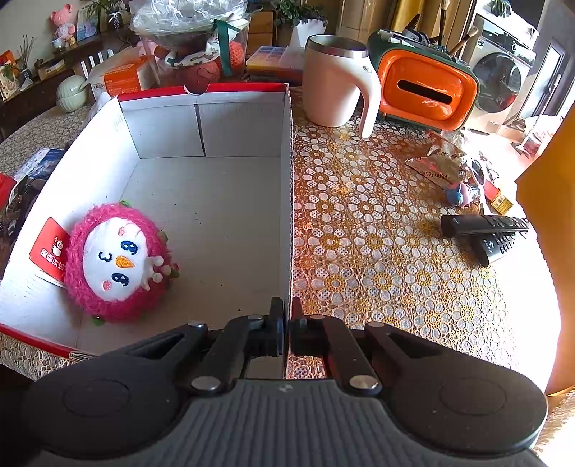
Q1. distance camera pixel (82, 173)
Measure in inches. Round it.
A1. 8 inches

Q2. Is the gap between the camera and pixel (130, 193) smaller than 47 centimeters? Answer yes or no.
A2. yes

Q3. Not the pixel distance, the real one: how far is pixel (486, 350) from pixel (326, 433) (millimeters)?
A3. 276 millimeters

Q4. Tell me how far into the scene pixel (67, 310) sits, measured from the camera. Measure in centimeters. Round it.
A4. 17 centimeters

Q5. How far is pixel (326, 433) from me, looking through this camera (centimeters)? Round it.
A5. 4 centimeters

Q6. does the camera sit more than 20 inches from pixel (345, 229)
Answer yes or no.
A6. no

